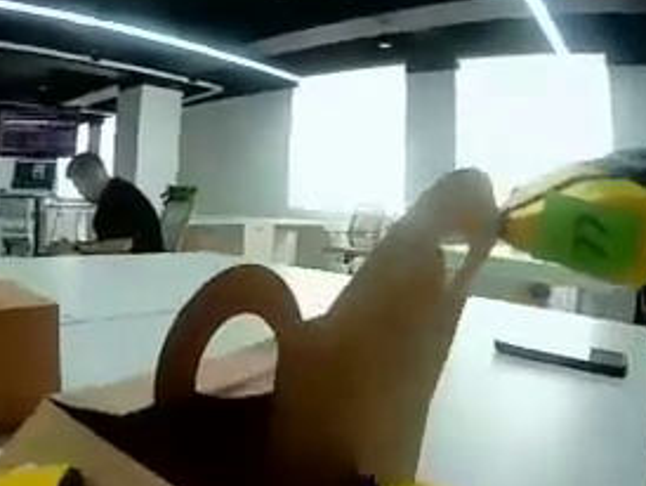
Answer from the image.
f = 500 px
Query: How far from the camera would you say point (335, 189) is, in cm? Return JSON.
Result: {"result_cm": 510.2}
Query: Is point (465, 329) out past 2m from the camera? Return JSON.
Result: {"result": false}
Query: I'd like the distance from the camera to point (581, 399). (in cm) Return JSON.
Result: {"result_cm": 40.6}
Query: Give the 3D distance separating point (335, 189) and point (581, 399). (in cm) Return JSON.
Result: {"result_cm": 474.6}
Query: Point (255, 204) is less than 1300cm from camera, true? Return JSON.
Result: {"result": true}
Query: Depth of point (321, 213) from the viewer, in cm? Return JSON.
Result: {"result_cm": 515.2}
